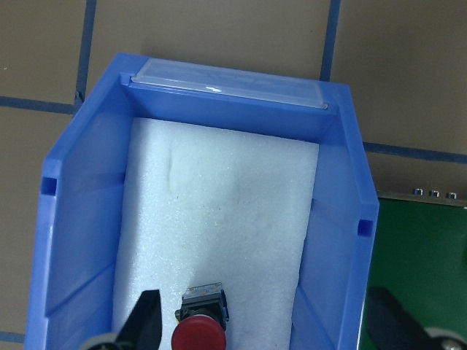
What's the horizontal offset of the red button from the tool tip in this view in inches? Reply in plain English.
That's 1.5 in to the left.
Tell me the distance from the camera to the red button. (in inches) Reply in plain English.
It's 9.3 in away.
